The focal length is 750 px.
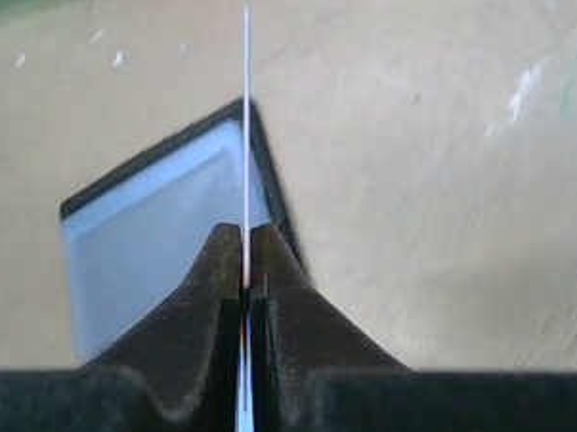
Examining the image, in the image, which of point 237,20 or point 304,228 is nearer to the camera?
point 304,228

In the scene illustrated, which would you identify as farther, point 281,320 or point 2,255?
point 2,255

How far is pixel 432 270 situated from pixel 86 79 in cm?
19.3

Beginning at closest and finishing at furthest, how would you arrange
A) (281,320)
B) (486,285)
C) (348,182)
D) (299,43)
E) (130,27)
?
(281,320), (486,285), (348,182), (299,43), (130,27)

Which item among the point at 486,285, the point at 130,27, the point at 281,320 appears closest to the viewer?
the point at 281,320

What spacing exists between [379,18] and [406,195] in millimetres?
70

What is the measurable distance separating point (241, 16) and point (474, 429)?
29.2 cm

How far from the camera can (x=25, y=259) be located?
0.340 metres

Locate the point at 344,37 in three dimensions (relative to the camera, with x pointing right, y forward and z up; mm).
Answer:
(21, 280, 67)

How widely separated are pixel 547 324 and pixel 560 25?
0.095 metres

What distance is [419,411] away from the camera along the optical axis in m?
0.034

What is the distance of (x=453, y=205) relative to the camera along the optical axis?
24.5 centimetres

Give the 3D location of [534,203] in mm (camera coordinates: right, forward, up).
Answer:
(75, 232, 4)

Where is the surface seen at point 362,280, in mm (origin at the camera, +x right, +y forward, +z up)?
(24, 255, -21)

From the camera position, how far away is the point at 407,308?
0.245m

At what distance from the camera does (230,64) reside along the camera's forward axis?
1.002ft

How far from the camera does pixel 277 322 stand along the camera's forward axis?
0.095m

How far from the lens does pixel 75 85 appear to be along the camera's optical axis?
35.0 centimetres

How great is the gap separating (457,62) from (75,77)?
0.616ft

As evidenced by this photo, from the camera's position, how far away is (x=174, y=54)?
0.323 m

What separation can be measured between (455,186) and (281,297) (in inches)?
6.06

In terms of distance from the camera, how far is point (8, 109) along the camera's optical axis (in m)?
0.371

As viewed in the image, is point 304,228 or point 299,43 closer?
point 304,228
